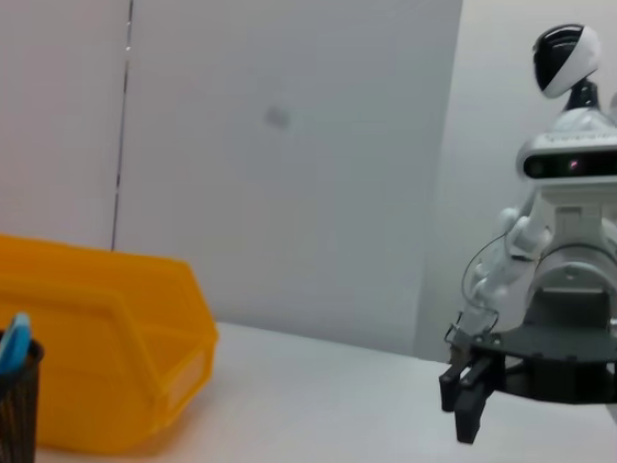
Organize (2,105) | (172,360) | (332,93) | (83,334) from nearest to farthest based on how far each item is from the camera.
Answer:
1. (83,334)
2. (172,360)
3. (2,105)
4. (332,93)

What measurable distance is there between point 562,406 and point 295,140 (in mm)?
425

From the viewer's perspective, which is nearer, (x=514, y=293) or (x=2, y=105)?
(x=2, y=105)

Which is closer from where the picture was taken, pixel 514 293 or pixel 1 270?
pixel 1 270

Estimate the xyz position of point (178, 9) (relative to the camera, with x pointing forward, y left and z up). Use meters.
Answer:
(0.836, 0.161, 0.275)

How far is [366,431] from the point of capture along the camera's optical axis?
55.8 cm

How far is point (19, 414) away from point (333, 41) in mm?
604

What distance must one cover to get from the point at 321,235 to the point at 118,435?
1.418 feet

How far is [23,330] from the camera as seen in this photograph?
1.132 feet

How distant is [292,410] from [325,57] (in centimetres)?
43.9

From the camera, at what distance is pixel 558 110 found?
2.300 meters

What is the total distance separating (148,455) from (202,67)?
517 millimetres

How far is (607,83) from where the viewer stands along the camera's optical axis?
2.267 metres

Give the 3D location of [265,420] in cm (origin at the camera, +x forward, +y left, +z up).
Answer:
(55.4, 3.6, -15.7)

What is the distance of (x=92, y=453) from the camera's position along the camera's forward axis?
0.464 metres

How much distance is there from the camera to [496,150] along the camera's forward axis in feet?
7.690

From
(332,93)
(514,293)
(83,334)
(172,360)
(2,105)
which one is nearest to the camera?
(83,334)

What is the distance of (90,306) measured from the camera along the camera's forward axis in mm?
437

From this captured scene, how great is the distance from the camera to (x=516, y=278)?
186.6 cm

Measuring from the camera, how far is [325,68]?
2.688 ft

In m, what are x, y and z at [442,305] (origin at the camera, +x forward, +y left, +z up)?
(2.433, -0.489, -0.270)

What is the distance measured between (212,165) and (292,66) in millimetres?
158
